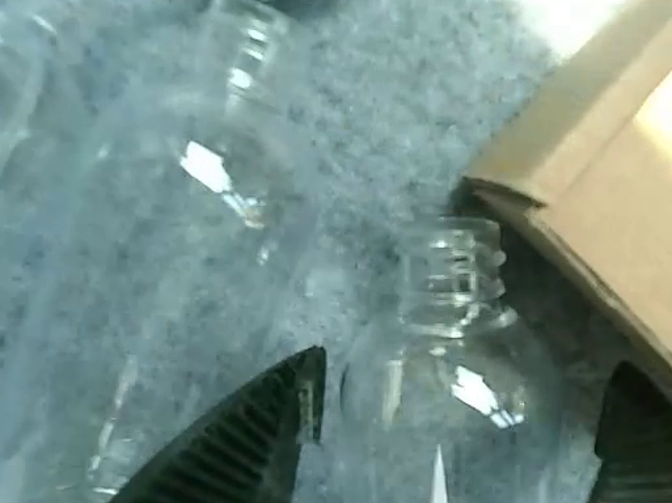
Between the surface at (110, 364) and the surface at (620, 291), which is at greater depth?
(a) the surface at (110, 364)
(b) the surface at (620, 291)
a

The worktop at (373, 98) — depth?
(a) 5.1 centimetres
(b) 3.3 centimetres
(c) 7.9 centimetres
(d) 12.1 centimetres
d

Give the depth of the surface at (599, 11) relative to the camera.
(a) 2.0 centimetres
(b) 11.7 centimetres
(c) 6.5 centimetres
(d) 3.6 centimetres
b

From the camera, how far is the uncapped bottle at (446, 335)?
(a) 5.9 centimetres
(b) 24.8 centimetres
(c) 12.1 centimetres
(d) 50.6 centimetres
c

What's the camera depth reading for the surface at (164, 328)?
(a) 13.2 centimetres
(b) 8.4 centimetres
a

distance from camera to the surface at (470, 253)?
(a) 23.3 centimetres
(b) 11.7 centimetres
b

